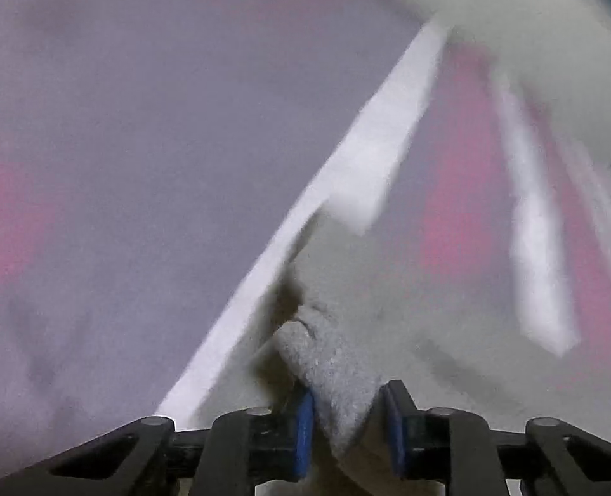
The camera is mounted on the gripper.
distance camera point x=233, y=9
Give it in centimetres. 47.3 centimetres
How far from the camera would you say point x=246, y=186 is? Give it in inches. 11.5 inches
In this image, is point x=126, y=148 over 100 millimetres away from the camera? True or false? True
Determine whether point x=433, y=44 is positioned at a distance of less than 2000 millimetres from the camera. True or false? True
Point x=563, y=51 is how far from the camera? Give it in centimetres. 164.9 centimetres
